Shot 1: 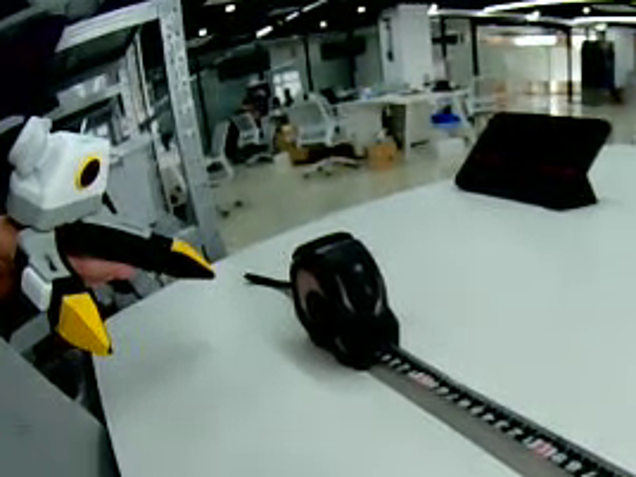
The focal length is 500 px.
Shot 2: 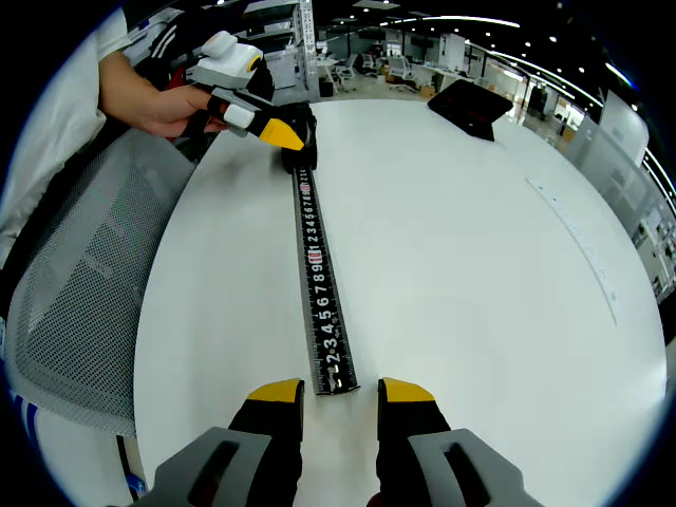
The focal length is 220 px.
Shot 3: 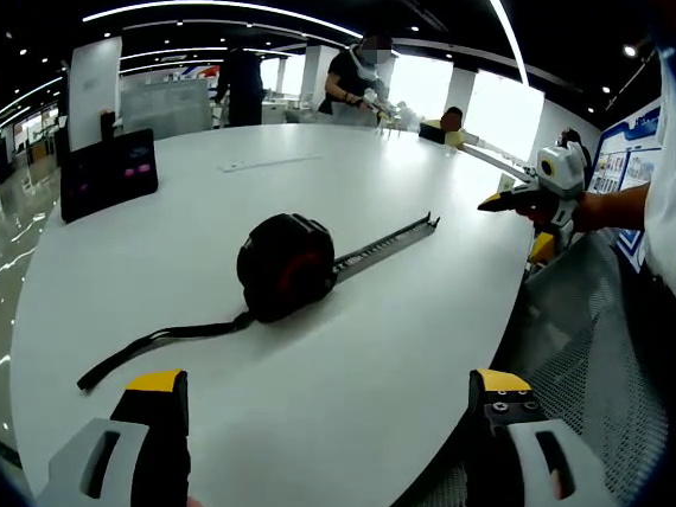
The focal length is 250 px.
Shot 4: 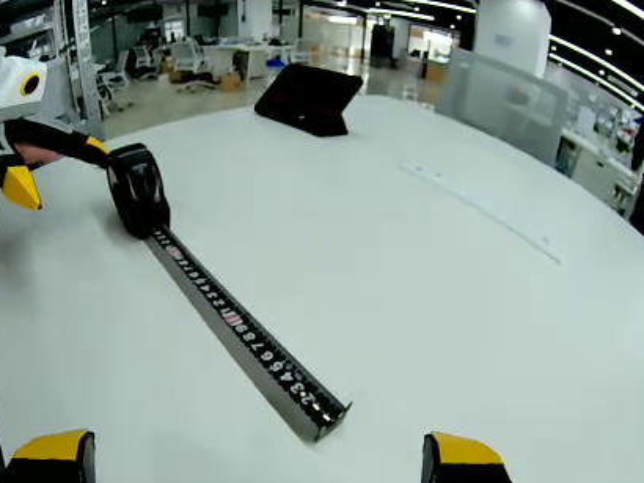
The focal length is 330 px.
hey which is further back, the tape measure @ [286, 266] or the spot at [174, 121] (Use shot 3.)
The spot at [174, 121]
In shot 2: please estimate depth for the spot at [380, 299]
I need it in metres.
0.17 m
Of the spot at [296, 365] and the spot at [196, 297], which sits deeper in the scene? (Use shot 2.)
The spot at [196, 297]
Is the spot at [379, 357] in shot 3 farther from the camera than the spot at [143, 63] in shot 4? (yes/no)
No
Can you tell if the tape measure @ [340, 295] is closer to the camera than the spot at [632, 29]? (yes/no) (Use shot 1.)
Yes
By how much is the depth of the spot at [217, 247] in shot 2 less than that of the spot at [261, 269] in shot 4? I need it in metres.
0.08 m
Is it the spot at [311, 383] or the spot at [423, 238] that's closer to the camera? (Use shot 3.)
The spot at [311, 383]
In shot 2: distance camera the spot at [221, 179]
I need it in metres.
0.28 m
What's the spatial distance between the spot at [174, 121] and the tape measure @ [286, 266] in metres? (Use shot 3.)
1.20 m
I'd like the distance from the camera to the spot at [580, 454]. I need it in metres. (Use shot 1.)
0.20 m
